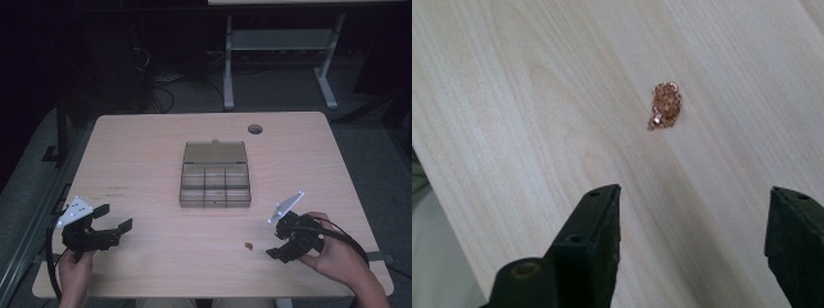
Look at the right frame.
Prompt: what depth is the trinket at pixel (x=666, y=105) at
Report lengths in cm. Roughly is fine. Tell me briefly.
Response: Measured from the camera, the trinket at pixel (x=666, y=105) is 16 centimetres away.

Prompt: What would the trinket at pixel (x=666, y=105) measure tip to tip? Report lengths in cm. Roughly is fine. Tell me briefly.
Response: The span of the trinket at pixel (x=666, y=105) along its longest direction is 2 centimetres.

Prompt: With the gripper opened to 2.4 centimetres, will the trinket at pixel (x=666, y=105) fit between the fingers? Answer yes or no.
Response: Yes.

